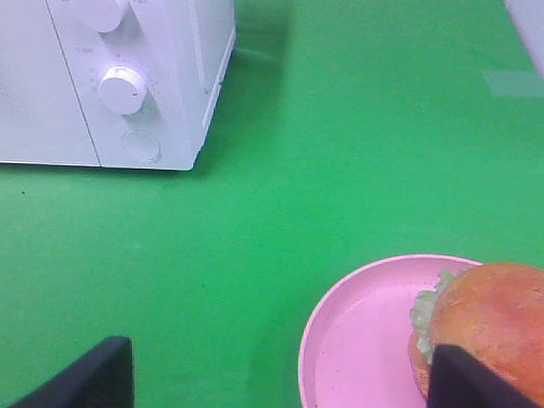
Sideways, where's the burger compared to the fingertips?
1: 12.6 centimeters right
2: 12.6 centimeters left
1
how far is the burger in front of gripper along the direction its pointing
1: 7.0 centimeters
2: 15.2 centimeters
2
